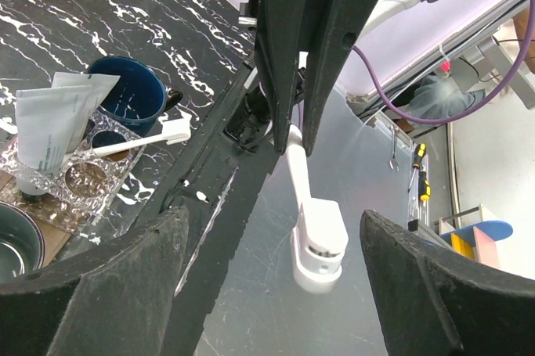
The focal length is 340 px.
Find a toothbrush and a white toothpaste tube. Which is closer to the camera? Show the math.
Toothbrush: at (176, 131), depth ≈ 35.3 cm
White toothpaste tube: at (49, 107), depth ≈ 24.9 cm
Depths: 24.9 < 35.3
Closer to the camera: white toothpaste tube
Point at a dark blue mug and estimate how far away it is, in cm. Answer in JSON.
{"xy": [139, 99], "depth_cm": 44.2}
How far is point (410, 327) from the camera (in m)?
0.09
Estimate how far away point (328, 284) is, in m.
0.11
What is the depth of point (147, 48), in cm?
56.7
